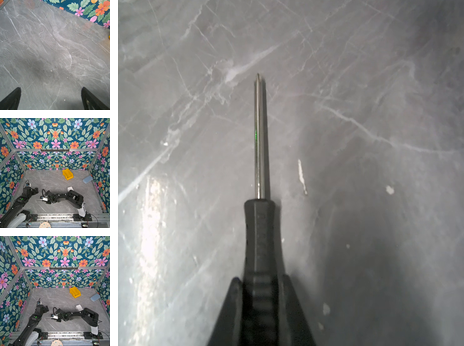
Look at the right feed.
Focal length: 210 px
The distance from the camera to pixel 457,229 is 13cm.
Looking at pixel 384,21 and pixel 376,222, what sits nearer the lens is pixel 376,222.
In this image, the depth of pixel 441,47 is roughly 17cm.
A straight line from pixel 457,229 to pixel 441,47 would be 12cm long.
The 3D distance between pixel 413,66 and pixel 376,222 comes to 11cm.
Of pixel 256,69 and pixel 413,66, the one in front from the camera's view is pixel 256,69.
The estimated distance from pixel 284,91 to pixel 256,69 is 2cm.
